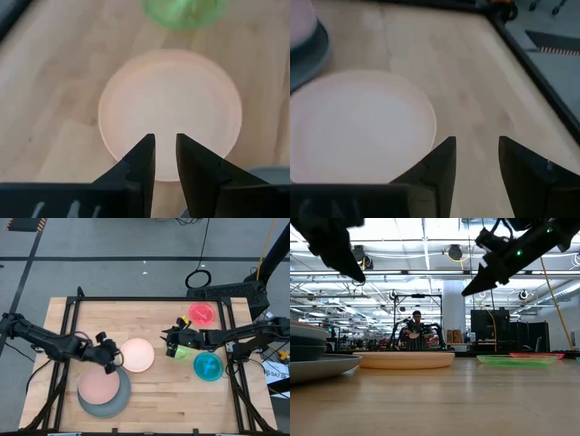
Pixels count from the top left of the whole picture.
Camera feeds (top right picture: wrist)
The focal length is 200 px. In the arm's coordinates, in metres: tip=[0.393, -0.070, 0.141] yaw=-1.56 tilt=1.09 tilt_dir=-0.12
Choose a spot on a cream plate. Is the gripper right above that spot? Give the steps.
Cream plate: pixel (354, 131)
Spot straight below the gripper: (435, 208)
Gap right in the image ≈ -0.107 m
Gap up in the image ≈ 0.079 m
Image right, in the arm's axes = (cos(yaw), sin(yaw)) = (cos(-1.56), sin(-1.56)) = (0.011, -1.000)
Image up, in the arm's axes = (-sin(yaw), cos(yaw)) = (1.000, 0.011)
Move = gap right × image right + gap up × image up = -0.107 × (0.011, -1.000) + 0.079 × (1.000, 0.011) = (0.078, 0.108) m
Goal = tip + move = (0.393, -0.070) + (0.078, 0.108) = (0.471, 0.038) m
Distance to move = √(0.078² + 0.108²) = 0.133 m
Lined up (within 0.02 m)? 0.133 ≥ 0.02, so no
